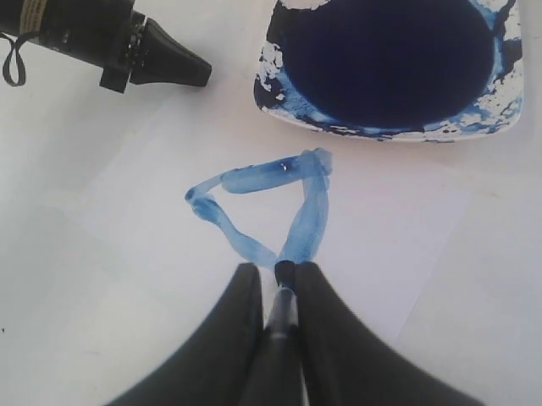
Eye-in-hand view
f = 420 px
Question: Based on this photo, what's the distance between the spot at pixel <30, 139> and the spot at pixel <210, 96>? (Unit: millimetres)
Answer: 190 mm

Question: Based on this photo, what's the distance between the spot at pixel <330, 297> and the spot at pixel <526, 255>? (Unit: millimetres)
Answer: 271 mm

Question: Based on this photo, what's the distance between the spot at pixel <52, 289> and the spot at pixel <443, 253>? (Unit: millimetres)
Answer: 314 mm

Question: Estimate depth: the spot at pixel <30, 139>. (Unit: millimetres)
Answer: 433 mm

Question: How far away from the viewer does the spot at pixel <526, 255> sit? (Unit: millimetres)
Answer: 304 mm

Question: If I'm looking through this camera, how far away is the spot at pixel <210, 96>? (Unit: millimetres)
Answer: 423 mm

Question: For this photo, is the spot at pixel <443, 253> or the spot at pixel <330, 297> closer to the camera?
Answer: The spot at pixel <330, 297>

